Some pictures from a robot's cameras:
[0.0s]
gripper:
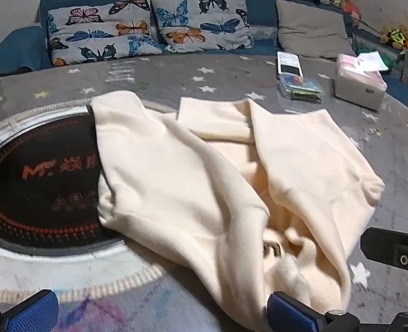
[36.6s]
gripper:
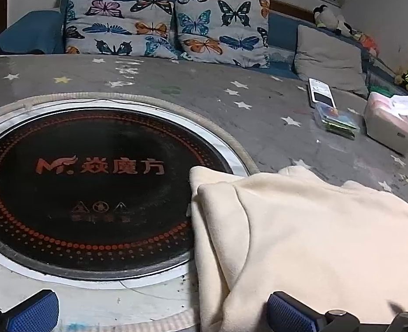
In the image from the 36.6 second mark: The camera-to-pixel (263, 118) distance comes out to 431mm.
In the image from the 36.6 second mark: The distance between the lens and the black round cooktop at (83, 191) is 241mm.
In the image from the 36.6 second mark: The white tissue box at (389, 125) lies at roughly 474mm from the camera.
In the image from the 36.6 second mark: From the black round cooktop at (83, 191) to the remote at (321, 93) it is 493mm.
